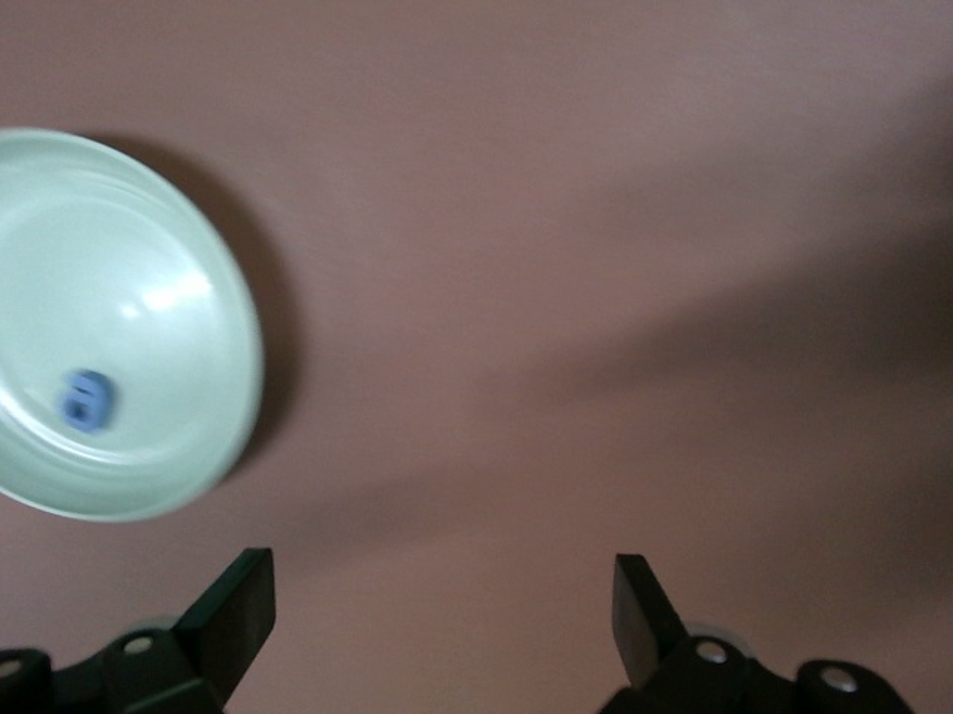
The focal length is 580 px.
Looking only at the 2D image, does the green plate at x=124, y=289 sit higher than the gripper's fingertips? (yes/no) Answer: Yes
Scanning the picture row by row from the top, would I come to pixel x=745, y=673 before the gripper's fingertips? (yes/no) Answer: No
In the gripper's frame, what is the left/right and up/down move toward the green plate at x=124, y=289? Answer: 176 millimetres left and 89 millimetres up
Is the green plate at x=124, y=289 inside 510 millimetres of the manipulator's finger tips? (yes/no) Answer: Yes
